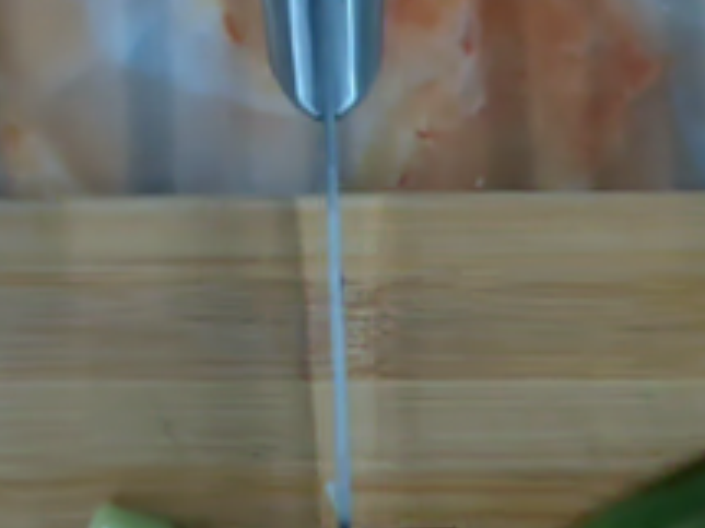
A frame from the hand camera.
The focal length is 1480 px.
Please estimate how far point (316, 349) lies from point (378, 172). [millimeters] 44 mm.
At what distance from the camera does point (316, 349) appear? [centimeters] 31.3 cm.
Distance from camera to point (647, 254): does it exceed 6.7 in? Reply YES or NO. YES.
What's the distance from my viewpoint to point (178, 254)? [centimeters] 31.5 cm.
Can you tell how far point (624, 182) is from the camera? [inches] 12.9 in.
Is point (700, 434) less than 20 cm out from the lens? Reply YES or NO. NO.
